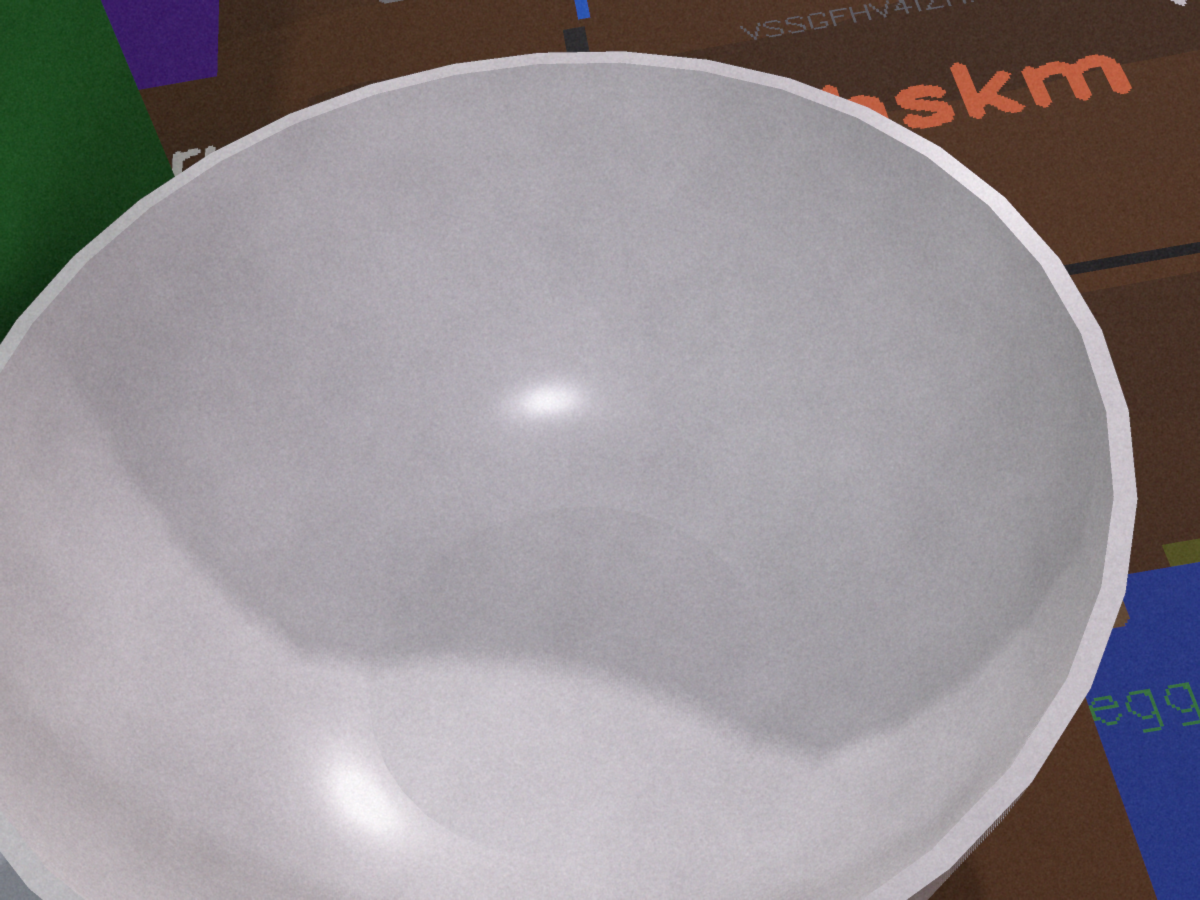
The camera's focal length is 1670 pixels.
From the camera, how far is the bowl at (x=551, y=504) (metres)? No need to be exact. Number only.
0.31
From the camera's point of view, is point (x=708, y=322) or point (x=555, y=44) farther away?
point (x=555, y=44)
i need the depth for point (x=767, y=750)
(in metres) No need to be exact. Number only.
0.27
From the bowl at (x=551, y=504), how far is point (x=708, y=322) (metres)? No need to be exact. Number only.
0.04
